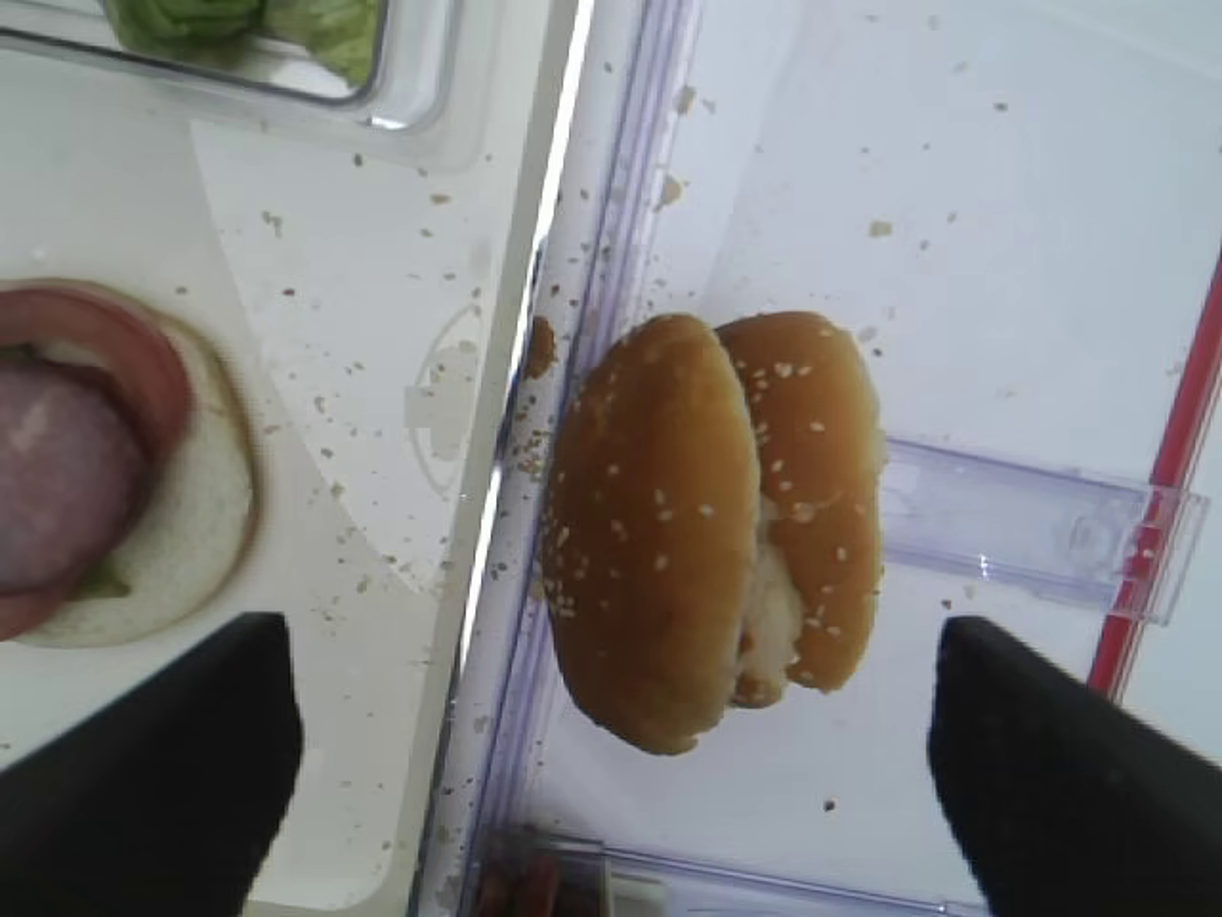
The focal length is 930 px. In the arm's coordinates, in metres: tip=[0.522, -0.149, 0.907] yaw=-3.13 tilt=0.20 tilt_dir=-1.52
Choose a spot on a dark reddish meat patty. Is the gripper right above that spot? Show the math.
Dark reddish meat patty: pixel (73, 467)
Where the gripper would land: (615, 567)
Gap right in the picture ≈ -0.123 m
Gap up in the picture ≈ 0.006 m
Picture right, in the arm's axes = (cos(yaw), sin(yaw)) = (cos(-3.13), sin(-3.13)) = (-1.000, -0.012)
Picture up, in the arm's axes = (-sin(yaw), cos(yaw)) = (0.012, -1.000)
Move = gap right · picture right + gap up · picture up = -0.123 · (-1.000, -0.012) + 0.006 · (0.012, -1.000) = (0.123, -0.005) m
Goal = tip + move = (0.522, -0.149) + (0.123, -0.005) = (0.645, -0.154) m
Length of the move = √(0.123² + (-0.005)²) = 0.123 m
Lined up (within 0.02 m)? 0.123 ≥ 0.02, so no
